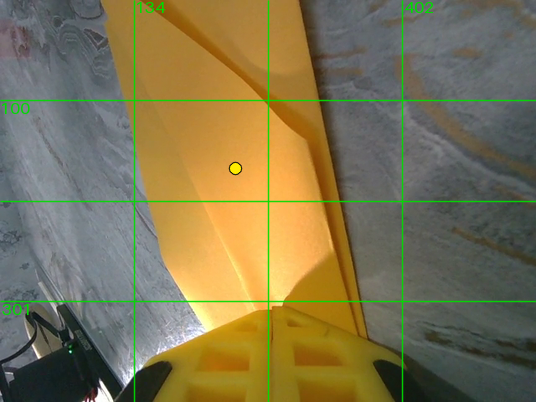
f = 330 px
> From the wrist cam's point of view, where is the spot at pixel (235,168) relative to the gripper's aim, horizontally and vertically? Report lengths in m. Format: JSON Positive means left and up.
{"left_m": 0.010, "up_m": 0.043}
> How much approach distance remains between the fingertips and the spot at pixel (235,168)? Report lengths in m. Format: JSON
{"result_m": 0.012}
